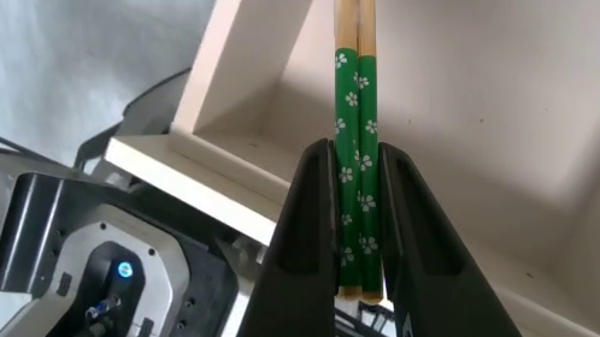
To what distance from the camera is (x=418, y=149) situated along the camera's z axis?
38.8 cm

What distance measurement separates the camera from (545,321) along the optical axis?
0.237 m

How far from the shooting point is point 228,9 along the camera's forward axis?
0.901 feet

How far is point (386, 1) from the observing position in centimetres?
37.6

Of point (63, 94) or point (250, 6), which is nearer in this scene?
point (250, 6)

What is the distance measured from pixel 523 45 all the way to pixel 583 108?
79 mm

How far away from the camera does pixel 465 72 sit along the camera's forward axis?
0.366m

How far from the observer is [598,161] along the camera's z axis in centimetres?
33.8

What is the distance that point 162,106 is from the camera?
1.984 ft

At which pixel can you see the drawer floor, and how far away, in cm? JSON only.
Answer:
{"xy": [521, 106], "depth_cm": 35.5}

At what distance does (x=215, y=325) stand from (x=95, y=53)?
0.769m

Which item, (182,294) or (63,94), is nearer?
(182,294)

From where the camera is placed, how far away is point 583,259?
12.10 inches

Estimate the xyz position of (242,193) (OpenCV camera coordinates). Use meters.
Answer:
(-0.038, 0.016, 0.266)

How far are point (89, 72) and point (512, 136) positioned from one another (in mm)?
893

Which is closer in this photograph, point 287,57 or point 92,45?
point 287,57

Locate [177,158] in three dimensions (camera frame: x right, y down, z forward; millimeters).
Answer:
(-84, -7, 280)

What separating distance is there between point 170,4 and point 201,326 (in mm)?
702
